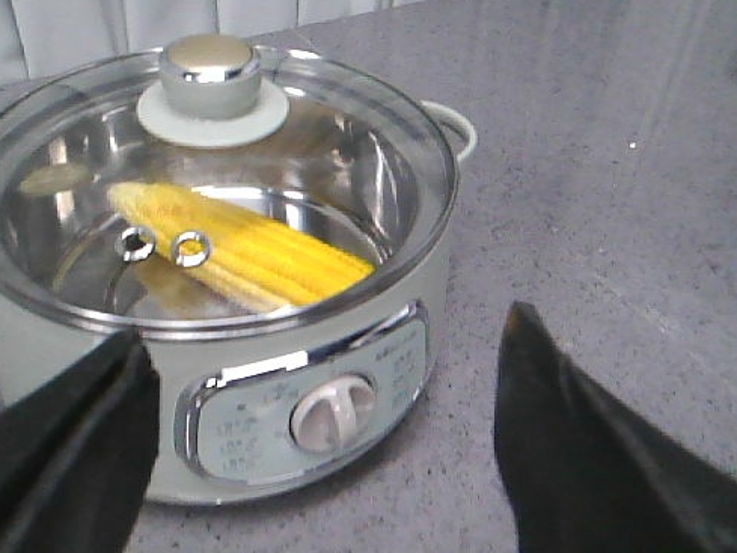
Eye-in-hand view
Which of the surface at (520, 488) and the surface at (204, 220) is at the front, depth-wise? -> surface at (520, 488)
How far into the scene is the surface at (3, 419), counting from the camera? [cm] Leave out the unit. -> 8.3
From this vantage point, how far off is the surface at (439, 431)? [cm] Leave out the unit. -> 41.6
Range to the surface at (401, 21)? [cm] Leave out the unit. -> 82.3
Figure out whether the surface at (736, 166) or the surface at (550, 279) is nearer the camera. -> surface at (550, 279)
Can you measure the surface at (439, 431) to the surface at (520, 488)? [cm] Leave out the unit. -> 31.5
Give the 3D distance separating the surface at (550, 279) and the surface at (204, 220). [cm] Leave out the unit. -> 24.9
